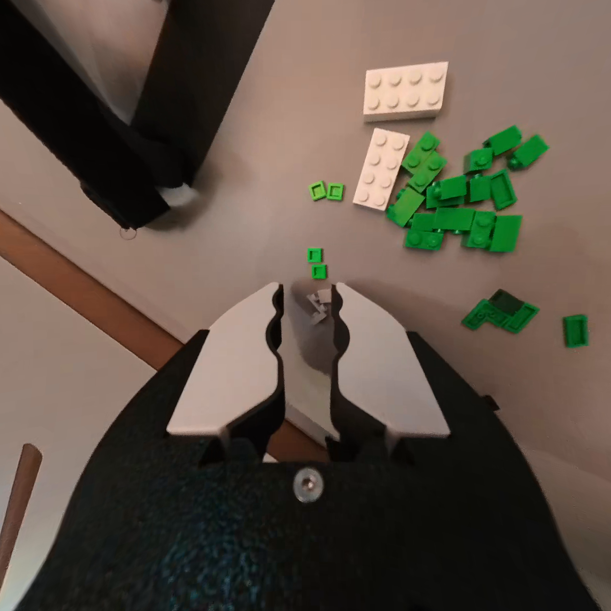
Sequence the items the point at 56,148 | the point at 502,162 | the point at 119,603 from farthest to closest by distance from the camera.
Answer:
the point at 502,162 → the point at 56,148 → the point at 119,603

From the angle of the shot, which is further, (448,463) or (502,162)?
(502,162)

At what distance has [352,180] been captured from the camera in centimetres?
13.3

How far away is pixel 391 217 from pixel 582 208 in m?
0.08

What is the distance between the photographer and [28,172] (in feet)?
0.57

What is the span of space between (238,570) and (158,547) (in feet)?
0.04

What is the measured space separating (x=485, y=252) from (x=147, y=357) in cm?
20.1

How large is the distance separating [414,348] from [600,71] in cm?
13.4

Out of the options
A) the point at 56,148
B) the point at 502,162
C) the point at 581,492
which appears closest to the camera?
the point at 56,148

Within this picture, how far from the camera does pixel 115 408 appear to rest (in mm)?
180

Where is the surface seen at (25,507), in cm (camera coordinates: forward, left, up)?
(25.5, 27.4, -19.7)

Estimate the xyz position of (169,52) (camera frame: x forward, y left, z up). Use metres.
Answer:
(0.134, 0.070, 0.131)

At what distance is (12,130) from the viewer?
167 millimetres

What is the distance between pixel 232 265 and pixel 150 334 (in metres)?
0.08

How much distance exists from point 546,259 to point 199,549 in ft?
0.55

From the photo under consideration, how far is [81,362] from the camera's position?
17.4 centimetres

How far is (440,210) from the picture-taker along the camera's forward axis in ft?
0.40

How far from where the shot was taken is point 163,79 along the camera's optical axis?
0.14m

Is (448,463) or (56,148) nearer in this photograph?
(448,463)

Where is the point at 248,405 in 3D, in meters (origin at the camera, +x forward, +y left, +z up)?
(0.068, 0.015, -0.026)

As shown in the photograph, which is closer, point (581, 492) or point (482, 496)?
point (482, 496)

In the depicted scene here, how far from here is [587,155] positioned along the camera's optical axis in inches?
4.32

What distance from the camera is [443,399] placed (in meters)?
0.07
